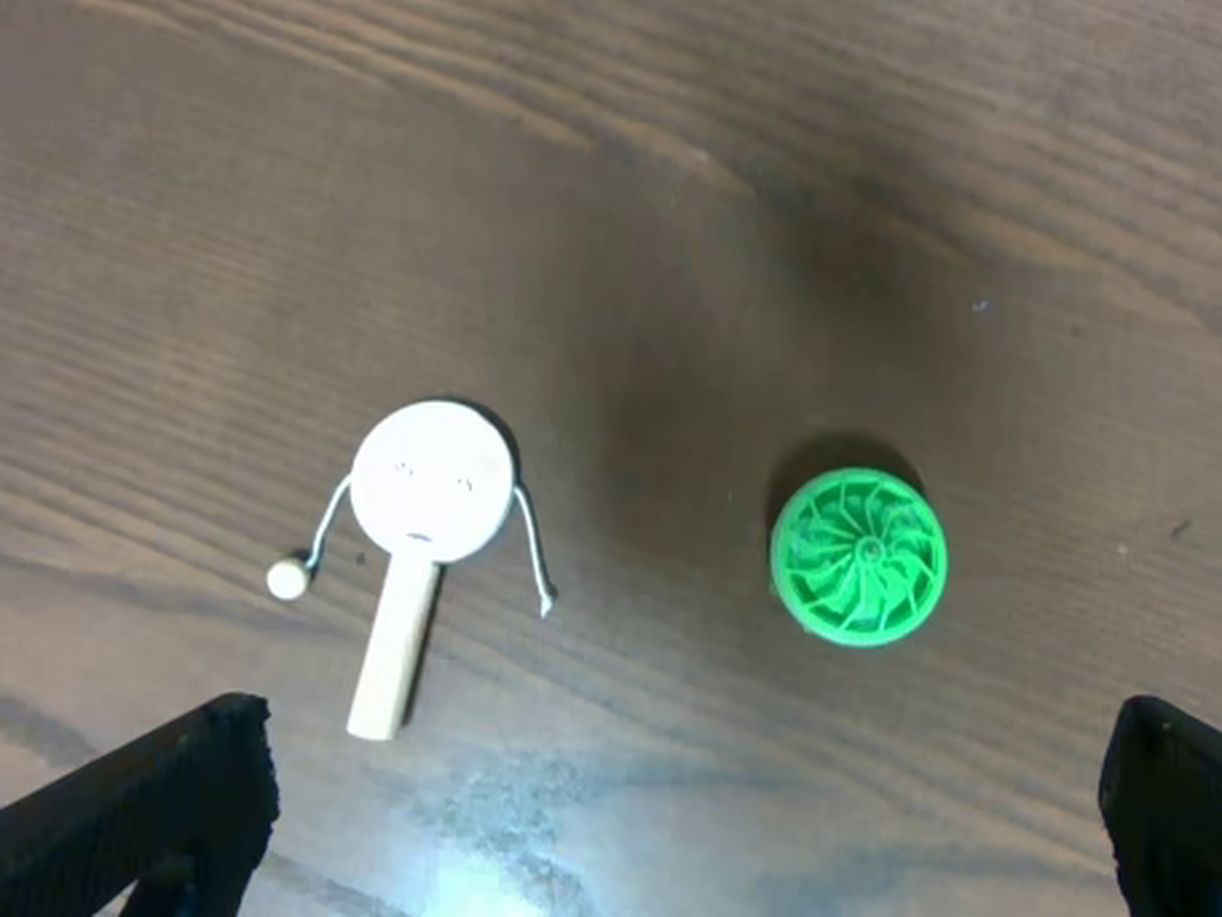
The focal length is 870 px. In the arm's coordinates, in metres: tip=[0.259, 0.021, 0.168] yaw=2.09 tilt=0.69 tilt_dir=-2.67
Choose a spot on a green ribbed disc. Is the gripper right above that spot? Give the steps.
Green ribbed disc: pixel (858, 537)
Spot straight below the gripper: (646, 678)
Error right in the image: about 0.060 m
Error up in the image: about 0.041 m
Image right, in the arm's axes = (cos(yaw), sin(yaw)) = (cos(2.09), sin(2.09)) = (-0.496, 0.868)
Image up, in the arm's axes = (-sin(yaw), cos(yaw)) = (-0.868, -0.496)
Move = error right * image right + error up * image up = 0.060 * (-0.496, 0.868) + 0.041 * (-0.868, -0.496) = (-0.065, 0.032) m
Target = tip + move = (0.259, 0.021) + (-0.065, 0.032) = (0.194, 0.053) m
Length of the move = sqrt((-0.065)^2 + 0.032^2) = 0.072 m
Lined up (within 0.02 m)? 0.072 >= 0.02, so no
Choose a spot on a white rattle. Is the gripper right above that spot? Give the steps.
White rattle: pixel (435, 486)
Spot straight below the gripper: (646, 678)
Error right in the image: about -0.067 m
Error up in the image: about 0.057 m
Image right, in the arm's axes = (cos(yaw), sin(yaw)) = (cos(2.09), sin(2.09)) = (-0.496, 0.868)
Image up, in the arm's axes = (-sin(yaw), cos(yaw)) = (-0.868, -0.496)
Move = error right * image right + error up * image up = -0.067 * (-0.496, 0.868) + 0.057 * (-0.868, -0.496) = (-0.016, -0.086) m
Target = tip + move = (0.259, 0.021) + (-0.016, -0.086) = (0.243, -0.065) m
Length of the move = sqrt((-0.016)^2 + (-0.086)^2) = 0.087 m
Lined up (within 0.02 m)? 0.087 >= 0.02, so no
